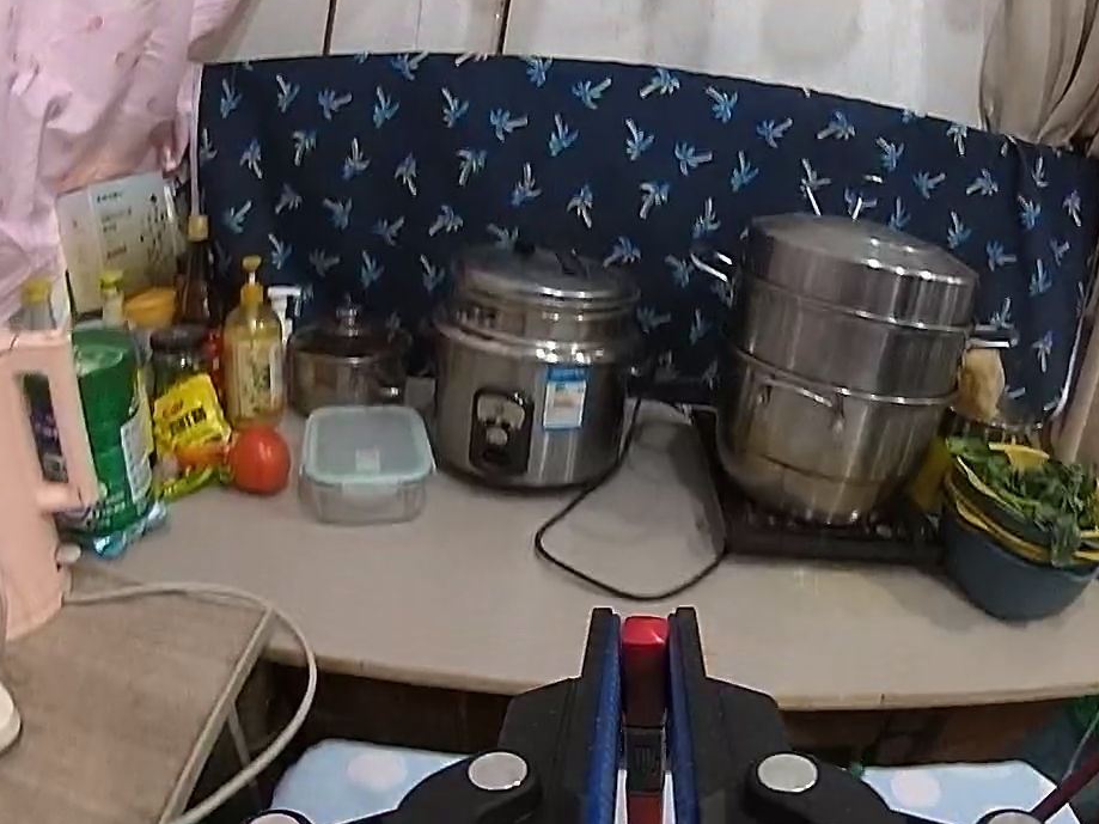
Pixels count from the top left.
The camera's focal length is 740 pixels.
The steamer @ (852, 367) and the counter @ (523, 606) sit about 16 inches from each other.
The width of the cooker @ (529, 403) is 9 inches.
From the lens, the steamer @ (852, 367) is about 29 inches away.
